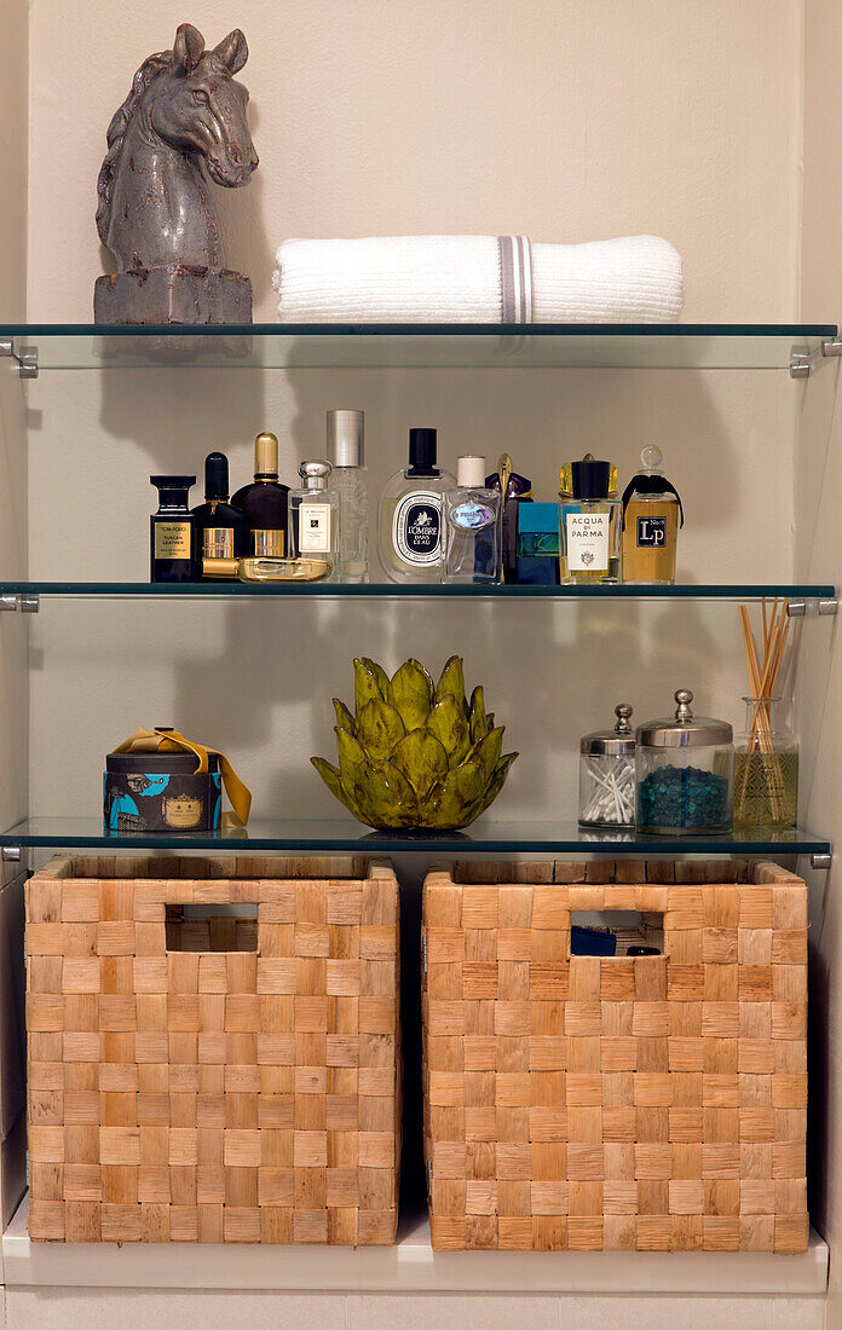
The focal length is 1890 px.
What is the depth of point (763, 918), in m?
1.57
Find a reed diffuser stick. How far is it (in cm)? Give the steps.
Location: (763, 700)
Endpoints: (763, 601), (774, 820)
Size in pixels = sqrt((774 - 763)^2 + (820 - 601)^2) = 219 px
Real size: about 19.7 cm
Distance from the camera = focal length * real size / size in pixels = 1890 * 19.7 / 219 = 170.0 cm
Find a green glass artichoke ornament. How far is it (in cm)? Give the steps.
Location: (414, 749)
Endpoints: (336, 722), (505, 781)
Size in pixels = sqrt((505 - 336)^2 + (781 - 722)^2) = 179 px
Real size: about 15.4 cm
Distance from the camera = focal length * real size / size in pixels = 1890 * 15.4 / 179 = 162.6 cm
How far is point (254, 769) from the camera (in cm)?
177.5
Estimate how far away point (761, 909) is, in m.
1.57
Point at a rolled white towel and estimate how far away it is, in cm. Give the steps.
Location: (477, 279)
Endpoints: (272, 279), (680, 279)
Size in pixels = 680 - 272 = 408 px
Real size: about 34.4 cm
Distance from the camera = focal length * real size / size in pixels = 1890 * 34.4 / 408 = 159.4 cm
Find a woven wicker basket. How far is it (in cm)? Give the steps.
Location: (615, 1060)
Endpoints: (424, 912), (806, 1214)
Size in pixels = sqrt((806 - 424)^2 + (1214 - 912)^2) = 487 px
Real size: about 40.6 cm
Distance from the camera = focal length * real size / size in pixels = 1890 * 40.6 / 487 = 157.6 cm
